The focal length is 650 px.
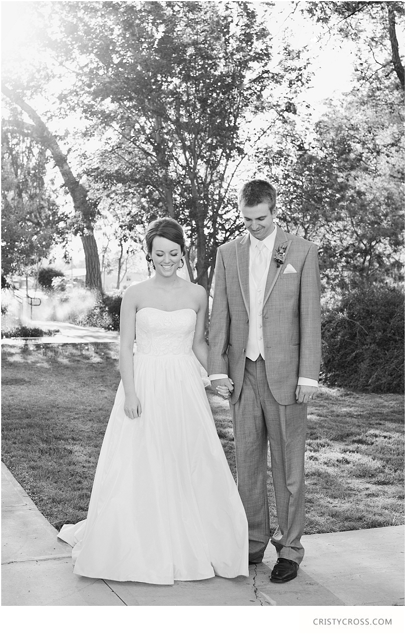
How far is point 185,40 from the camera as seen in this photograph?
34.8 ft

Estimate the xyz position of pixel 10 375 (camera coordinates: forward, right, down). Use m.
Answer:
(10.88, -3.21, 0.96)

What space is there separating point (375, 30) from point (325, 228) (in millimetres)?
3690

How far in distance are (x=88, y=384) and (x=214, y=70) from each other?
221 inches

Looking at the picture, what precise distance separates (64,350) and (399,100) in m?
8.26

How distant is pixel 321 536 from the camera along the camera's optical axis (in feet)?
13.8

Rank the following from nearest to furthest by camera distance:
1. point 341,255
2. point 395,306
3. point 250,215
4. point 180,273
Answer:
point 250,215
point 180,273
point 395,306
point 341,255

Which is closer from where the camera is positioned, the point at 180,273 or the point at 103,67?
the point at 180,273

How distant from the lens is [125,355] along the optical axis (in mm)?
3564

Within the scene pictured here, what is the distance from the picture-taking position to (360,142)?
39.8 feet

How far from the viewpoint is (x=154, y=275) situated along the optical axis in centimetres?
373

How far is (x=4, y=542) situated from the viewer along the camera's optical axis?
156 inches

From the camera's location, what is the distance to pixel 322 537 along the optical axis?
417 cm

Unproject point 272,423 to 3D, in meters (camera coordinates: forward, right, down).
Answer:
(3.61, 0.38, 0.58)

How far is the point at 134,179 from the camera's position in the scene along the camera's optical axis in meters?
11.4

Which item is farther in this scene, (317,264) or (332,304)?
(332,304)

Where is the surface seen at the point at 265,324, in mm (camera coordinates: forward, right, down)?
(3527, 339, 36)

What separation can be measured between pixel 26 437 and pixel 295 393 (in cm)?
417

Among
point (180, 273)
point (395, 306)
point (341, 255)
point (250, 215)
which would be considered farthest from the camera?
point (341, 255)

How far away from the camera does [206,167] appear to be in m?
11.7

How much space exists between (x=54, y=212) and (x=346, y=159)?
19.8 ft

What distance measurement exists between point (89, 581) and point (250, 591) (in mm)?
828
